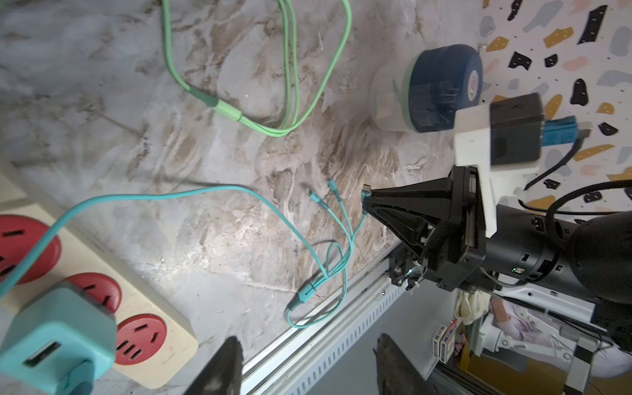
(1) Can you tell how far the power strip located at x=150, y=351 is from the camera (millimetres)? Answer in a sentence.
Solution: The camera is 171 millimeters from the power strip located at x=150, y=351.
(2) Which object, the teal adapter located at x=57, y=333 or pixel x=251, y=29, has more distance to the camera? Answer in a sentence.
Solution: That would be pixel x=251, y=29.
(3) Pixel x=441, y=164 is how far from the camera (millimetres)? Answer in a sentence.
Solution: The depth is 543 millimeters.
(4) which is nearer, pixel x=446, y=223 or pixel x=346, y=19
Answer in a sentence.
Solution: Pixel x=446, y=223 is in front.
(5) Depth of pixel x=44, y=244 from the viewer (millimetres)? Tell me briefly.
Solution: 124 millimeters from the camera.
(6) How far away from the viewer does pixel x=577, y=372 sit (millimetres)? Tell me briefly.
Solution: Somewhere near 554 millimeters.
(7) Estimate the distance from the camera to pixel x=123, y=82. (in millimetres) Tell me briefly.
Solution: Depth: 165 millimeters.
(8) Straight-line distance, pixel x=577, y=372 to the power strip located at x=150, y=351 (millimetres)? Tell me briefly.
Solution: Straight line: 877 millimeters.
